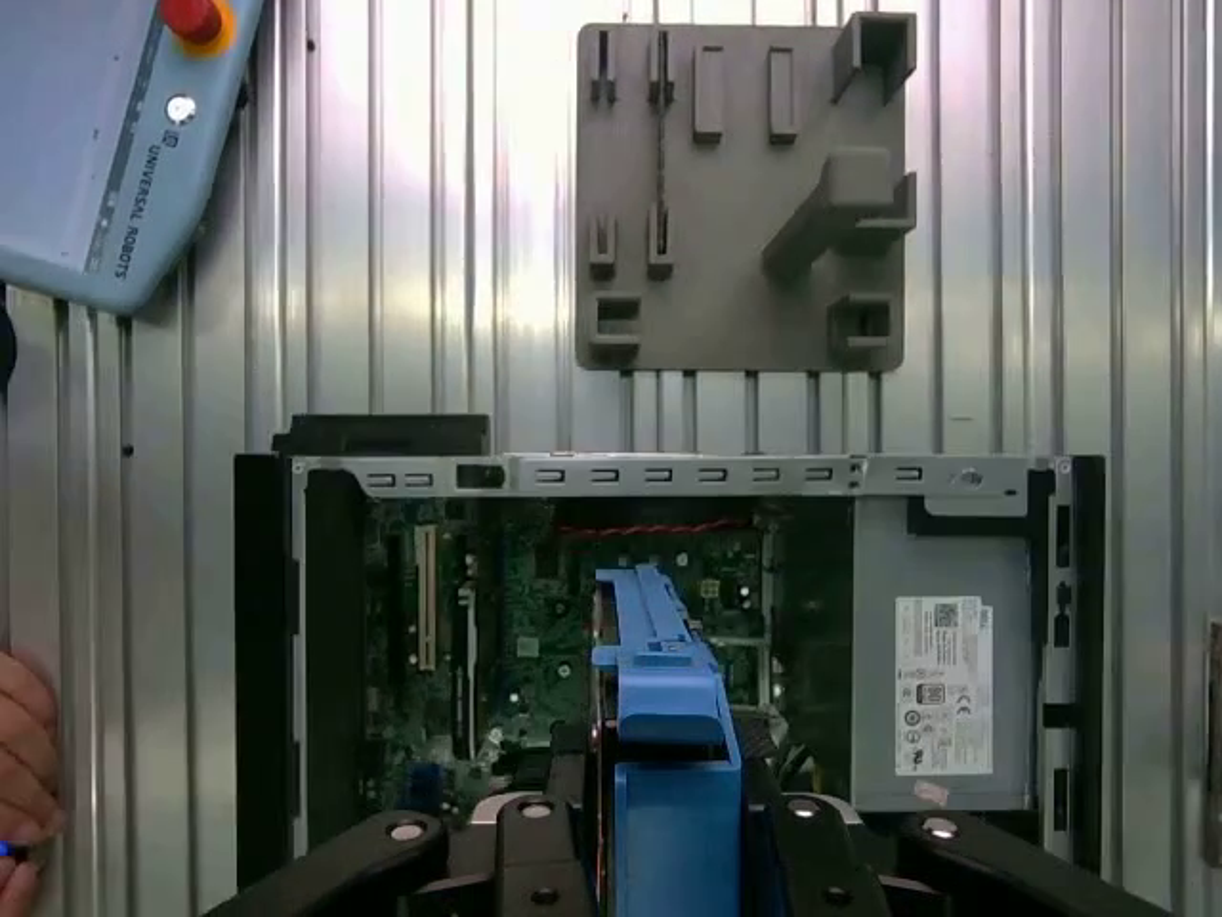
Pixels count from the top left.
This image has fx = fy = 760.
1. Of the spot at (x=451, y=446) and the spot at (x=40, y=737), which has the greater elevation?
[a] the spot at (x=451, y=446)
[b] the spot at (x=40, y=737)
[a] the spot at (x=451, y=446)
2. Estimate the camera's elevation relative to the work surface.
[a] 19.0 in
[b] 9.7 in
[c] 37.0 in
[a] 19.0 in
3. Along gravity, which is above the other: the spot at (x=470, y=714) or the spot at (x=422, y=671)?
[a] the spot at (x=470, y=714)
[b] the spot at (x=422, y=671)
[a] the spot at (x=470, y=714)
